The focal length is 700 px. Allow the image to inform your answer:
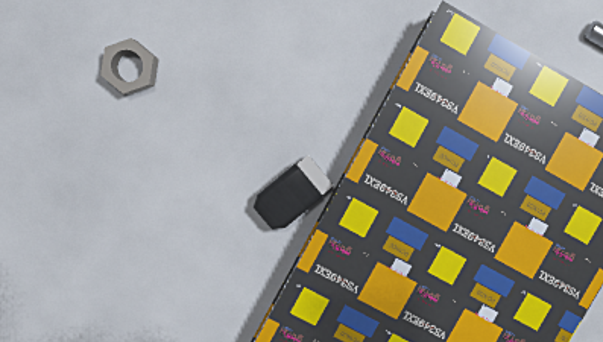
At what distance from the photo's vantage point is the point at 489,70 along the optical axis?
36.3cm

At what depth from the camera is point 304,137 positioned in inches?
15.74

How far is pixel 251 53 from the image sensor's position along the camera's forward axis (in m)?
0.398

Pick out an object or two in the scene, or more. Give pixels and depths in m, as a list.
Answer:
- nut [116, 55]: 0.389 m
- plug [292, 193]: 0.384 m
- book [462, 233]: 0.368 m

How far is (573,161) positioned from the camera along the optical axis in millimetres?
364

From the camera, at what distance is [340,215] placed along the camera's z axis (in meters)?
0.369

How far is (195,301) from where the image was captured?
407mm
